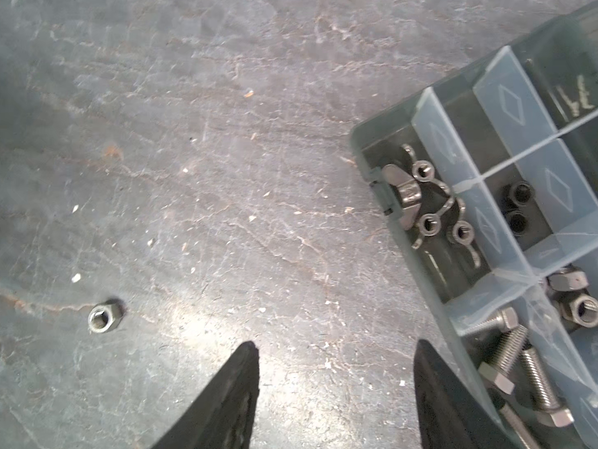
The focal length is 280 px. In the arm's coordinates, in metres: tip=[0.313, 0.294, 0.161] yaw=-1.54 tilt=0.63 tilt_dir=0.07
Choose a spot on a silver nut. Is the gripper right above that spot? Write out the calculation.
Silver nut: pixel (105, 315)
Going straight down, the gripper lands at: (337, 294)
Error right in the picture ~ -0.205 m
Error up in the picture ~ -0.018 m
Picture right, in the arm's axes = (cos(yaw), sin(yaw)) = (cos(-1.54), sin(-1.54)) = (0.031, -1.000)
Picture up, in the arm's axes = (-sin(yaw), cos(yaw)) = (1.000, 0.031)
Move = error right * picture right + error up * picture up = -0.205 * (0.031, -1.000) + (-0.018) * (1.000, 0.031) = (-0.024, 0.204) m
New position = tip + move = (0.313, 0.294) + (-0.024, 0.204) = (0.289, 0.498) m
Length of the move = sqrt((-0.024)**2 + 0.204**2) = 0.205 m
Lined up (within 0.02 m)? 0.205 >= 0.02, so no
